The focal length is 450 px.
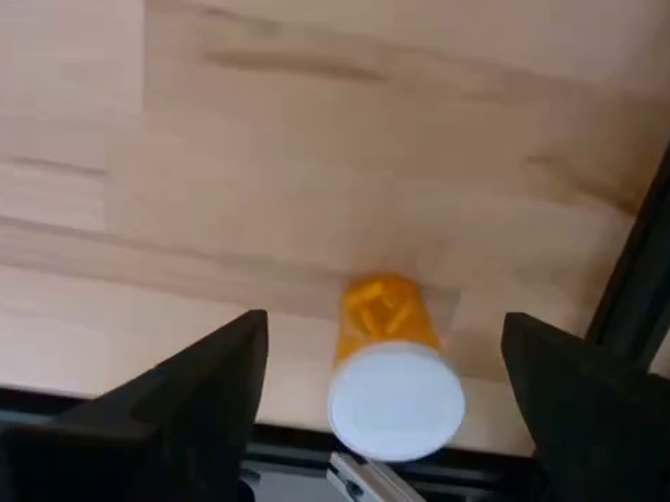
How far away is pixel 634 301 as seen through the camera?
0.655 feet

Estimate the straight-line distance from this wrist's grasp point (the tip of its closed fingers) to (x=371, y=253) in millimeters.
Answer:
96

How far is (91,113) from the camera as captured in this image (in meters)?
0.18

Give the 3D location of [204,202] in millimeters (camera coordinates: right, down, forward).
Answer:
(-56, -21, 195)

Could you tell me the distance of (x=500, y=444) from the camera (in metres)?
0.25

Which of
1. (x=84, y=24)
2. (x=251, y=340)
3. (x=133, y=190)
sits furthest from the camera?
(x=133, y=190)

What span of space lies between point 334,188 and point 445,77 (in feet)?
0.20

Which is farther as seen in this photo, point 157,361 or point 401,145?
point 157,361

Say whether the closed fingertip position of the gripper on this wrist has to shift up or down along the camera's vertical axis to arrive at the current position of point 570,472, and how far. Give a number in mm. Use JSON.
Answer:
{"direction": "down", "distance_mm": 22}

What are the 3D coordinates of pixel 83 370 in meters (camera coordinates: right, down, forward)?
(-0.128, 0.061, 0.233)

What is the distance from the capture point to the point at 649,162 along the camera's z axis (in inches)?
7.25

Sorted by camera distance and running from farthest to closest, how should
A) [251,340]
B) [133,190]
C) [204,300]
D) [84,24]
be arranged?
[204,300], [133,190], [84,24], [251,340]

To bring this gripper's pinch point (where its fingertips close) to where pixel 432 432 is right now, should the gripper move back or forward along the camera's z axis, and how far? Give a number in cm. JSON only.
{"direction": "forward", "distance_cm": 5.0}

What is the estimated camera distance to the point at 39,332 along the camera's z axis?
223mm

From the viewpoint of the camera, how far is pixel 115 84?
17.6cm

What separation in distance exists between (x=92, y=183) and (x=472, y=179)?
0.16 meters

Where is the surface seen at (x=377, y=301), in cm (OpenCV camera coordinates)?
(1.8, 2.2, 19.3)

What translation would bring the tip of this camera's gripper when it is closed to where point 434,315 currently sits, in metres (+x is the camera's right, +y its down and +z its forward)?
(0.034, 0.013, 0.107)

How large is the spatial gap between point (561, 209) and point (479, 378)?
0.10 m

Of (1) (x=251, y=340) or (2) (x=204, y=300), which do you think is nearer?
(1) (x=251, y=340)

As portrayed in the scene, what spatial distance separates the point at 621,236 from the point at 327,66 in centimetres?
14.8

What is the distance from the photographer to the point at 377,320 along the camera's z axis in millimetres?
177

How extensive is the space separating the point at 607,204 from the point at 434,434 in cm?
12.3

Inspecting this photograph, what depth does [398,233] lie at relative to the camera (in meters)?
0.20

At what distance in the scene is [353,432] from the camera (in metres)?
0.16

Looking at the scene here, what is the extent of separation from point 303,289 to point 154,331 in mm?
77

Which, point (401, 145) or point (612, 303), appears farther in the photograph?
point (612, 303)
